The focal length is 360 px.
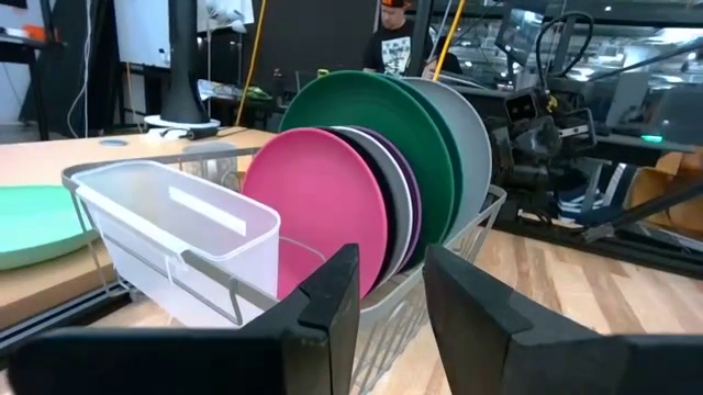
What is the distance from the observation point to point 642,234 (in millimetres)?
719

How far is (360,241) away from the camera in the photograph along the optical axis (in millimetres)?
326

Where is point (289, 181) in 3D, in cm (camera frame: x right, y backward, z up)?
(-6.7, -36.8, 2.0)

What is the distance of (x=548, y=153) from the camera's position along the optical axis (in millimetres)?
526

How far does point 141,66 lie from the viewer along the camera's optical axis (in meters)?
3.69

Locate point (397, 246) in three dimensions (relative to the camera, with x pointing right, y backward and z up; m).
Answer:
(0.039, -0.330, -0.042)

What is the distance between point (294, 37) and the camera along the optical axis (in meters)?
3.52

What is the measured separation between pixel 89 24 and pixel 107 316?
13.472 feet

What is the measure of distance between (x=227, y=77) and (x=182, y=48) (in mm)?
1881

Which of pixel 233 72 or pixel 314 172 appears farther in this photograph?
pixel 233 72

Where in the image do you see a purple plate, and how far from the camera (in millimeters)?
(415, 210), 349 millimeters

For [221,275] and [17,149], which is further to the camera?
[17,149]

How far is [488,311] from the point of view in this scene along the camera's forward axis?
6.5 centimetres

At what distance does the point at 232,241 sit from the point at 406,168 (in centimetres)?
18.0

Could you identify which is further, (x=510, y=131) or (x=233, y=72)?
(x=233, y=72)

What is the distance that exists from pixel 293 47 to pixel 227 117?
1407 mm

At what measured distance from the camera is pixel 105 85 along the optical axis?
3.66 meters

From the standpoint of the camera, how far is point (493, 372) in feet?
0.20
